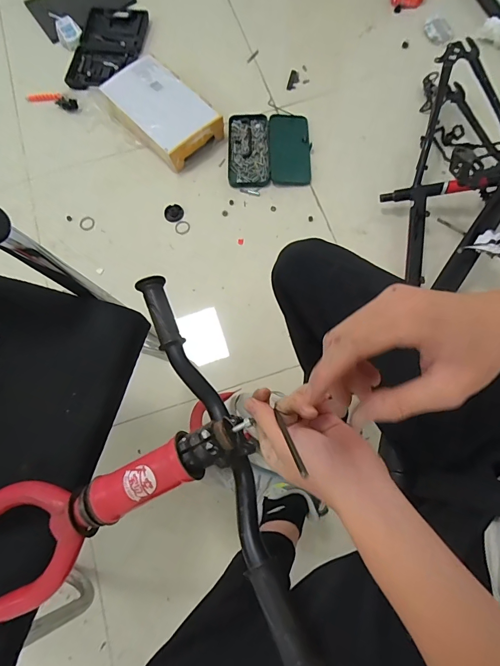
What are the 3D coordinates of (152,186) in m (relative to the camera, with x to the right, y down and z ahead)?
(-0.285, -0.428, 1.091)

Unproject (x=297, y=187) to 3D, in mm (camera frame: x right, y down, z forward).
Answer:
(137, -422, 1084)

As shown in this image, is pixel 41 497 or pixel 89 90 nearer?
pixel 41 497

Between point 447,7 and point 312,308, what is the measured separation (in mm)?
1359

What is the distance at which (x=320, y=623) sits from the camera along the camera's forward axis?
1.278 ft

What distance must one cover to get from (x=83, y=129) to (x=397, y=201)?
37.40 inches

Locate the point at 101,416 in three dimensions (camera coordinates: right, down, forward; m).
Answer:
(-0.187, 0.105, 0.471)

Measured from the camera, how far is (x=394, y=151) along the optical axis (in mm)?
1137

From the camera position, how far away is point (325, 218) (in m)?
1.064

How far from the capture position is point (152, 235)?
3.453 feet

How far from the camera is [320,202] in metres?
1.073

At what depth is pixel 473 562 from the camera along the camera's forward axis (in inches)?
13.95

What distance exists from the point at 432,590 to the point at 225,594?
0.331 metres

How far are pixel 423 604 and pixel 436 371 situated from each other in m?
0.164

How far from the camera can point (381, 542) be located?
26.5 centimetres

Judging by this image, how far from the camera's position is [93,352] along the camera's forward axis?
49.3 cm

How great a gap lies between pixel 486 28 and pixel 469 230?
28.25 inches

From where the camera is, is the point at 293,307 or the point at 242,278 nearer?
the point at 293,307

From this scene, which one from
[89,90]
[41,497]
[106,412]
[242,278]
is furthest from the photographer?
[89,90]

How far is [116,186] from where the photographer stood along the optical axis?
1.109 metres

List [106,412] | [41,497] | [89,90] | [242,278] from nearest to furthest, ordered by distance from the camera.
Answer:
[41,497] < [106,412] < [242,278] < [89,90]

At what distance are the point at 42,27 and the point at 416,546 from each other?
5.774 feet
